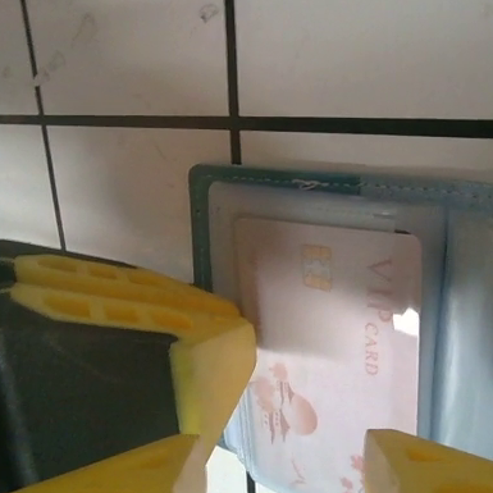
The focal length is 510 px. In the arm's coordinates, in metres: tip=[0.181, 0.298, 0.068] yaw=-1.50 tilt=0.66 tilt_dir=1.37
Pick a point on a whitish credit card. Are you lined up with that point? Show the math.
Whitish credit card: at (337, 331)
Spot straight below the gripper: (387, 364)
Error right in the image: about -0.015 m
Error up in the image: about 0.005 m
Image right, in the arm's axes = (cos(yaw), sin(yaw)) = (cos(-1.50), sin(-1.50)) = (0.071, -0.997)
Image up, in the arm's axes = (-sin(yaw), cos(yaw)) = (0.997, 0.071)
Move = error right * image right + error up * image up = -0.015 * (0.071, -0.997) + 0.005 * (0.997, 0.071) = (0.004, 0.015) m
Goal = tip + move = (0.181, 0.298) + (0.004, 0.015) = (0.185, 0.313) m
Length of the move = sqrt(0.004^2 + 0.015^2) = 0.016 m
Lined up (within 0.02 m)? 0.016 < 0.02, so yes
